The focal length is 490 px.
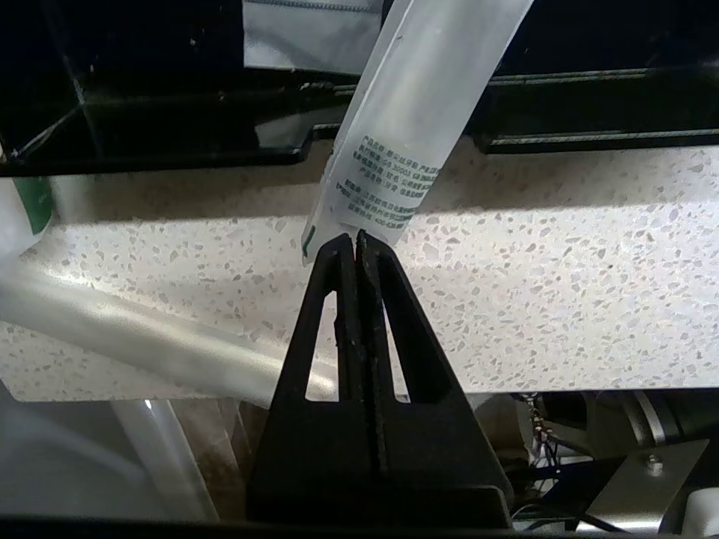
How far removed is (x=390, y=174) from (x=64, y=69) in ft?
0.35

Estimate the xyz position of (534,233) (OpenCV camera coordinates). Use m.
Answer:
(0.065, -0.014, 0.187)

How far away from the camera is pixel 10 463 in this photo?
1109mm

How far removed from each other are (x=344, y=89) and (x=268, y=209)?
0.06 meters

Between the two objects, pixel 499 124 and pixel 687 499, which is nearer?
pixel 499 124

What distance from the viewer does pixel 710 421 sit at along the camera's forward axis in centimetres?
40.3

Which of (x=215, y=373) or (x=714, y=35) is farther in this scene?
(x=215, y=373)

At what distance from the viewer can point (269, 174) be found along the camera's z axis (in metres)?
0.17

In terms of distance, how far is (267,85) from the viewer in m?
0.15

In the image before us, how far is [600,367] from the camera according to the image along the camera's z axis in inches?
8.89

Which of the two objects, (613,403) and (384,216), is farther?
(613,403)

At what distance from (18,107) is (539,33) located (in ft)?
0.48

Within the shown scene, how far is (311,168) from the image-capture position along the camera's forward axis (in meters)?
0.17

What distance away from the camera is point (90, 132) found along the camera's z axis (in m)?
0.14

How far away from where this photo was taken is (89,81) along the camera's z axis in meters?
0.14

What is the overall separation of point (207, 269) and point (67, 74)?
8.6 cm

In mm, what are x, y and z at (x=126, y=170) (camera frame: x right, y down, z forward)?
(-59, -26, 119)
